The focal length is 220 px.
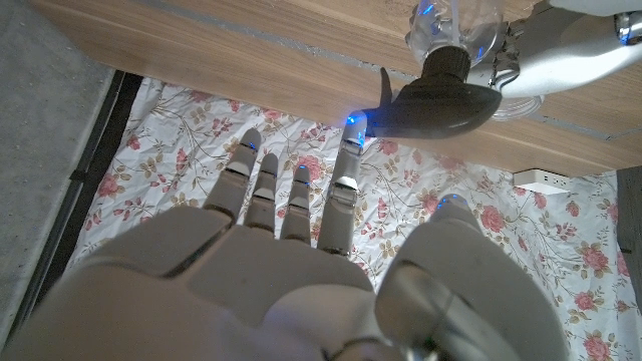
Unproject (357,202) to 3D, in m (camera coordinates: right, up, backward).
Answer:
(0.093, -0.037, -0.642)

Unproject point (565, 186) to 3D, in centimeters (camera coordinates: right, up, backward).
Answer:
(78.2, 0.6, -73.0)

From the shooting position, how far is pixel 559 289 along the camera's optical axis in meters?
0.718

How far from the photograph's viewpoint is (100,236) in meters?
0.541

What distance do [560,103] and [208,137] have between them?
803 millimetres

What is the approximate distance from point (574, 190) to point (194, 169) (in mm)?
1203

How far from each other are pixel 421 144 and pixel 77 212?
3.064 feet

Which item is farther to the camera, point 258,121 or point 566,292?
point 566,292

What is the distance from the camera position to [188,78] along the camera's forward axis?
0.562 m

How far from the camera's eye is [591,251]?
72.8 cm

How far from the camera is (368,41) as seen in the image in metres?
0.379

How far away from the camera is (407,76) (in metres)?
0.437

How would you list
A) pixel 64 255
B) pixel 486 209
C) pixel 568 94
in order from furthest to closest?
1. pixel 486 209
2. pixel 64 255
3. pixel 568 94

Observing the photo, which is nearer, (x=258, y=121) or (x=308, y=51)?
(x=308, y=51)

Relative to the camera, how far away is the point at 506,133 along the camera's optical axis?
56.9cm

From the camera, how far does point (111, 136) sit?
1.930 feet

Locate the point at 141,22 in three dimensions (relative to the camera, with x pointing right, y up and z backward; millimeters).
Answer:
(-343, 287, -420)

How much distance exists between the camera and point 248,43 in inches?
16.73

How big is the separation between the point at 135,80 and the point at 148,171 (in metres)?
0.248

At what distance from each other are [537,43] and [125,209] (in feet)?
2.566

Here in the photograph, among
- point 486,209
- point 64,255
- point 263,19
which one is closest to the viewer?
point 263,19

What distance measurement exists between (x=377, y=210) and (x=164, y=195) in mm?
570

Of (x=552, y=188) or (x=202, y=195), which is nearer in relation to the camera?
(x=202, y=195)
